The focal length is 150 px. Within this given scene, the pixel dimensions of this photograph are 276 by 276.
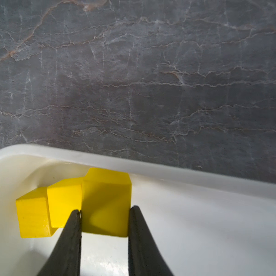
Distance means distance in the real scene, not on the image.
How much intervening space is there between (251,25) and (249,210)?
13.9 cm

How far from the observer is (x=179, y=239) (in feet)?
0.470

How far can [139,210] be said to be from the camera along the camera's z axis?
91 millimetres

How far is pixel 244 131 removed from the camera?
0.487 ft

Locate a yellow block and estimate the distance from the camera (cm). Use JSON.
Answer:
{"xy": [105, 205], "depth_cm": 8.4}

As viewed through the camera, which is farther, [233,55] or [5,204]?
[233,55]

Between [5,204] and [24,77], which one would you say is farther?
[24,77]

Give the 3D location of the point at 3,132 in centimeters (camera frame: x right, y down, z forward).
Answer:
(-15.4, -0.6, 14.6)

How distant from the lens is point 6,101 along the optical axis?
14.7 cm

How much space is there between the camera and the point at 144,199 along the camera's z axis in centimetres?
14.4

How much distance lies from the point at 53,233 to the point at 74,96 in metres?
0.120

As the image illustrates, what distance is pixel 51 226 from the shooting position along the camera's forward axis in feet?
0.385

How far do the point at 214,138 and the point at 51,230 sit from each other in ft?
0.508

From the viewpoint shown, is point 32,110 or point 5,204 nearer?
point 5,204

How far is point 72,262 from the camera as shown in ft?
0.205

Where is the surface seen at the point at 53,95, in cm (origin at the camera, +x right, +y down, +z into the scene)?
(-8.9, -4.3, 14.8)

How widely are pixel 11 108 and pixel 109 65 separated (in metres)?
0.120

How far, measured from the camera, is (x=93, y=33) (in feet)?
0.492
